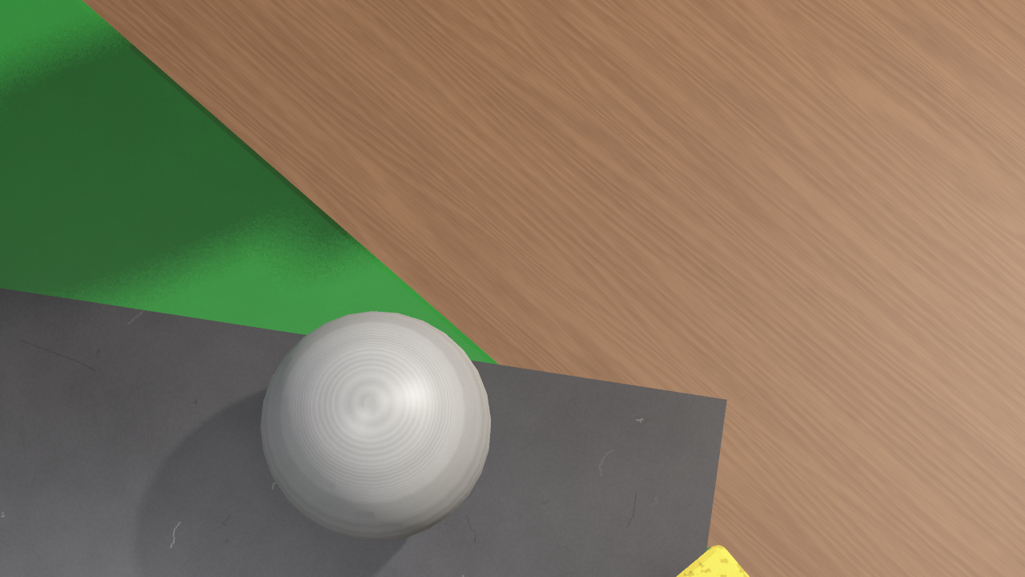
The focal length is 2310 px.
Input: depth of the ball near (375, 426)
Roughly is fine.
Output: about 25 in
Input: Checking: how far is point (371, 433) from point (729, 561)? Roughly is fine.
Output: about 4 in
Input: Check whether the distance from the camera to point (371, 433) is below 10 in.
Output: no
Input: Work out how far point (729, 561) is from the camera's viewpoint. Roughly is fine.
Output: about 26 in
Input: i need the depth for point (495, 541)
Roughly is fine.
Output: about 27 in
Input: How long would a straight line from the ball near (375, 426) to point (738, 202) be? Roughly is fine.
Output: about 31 in
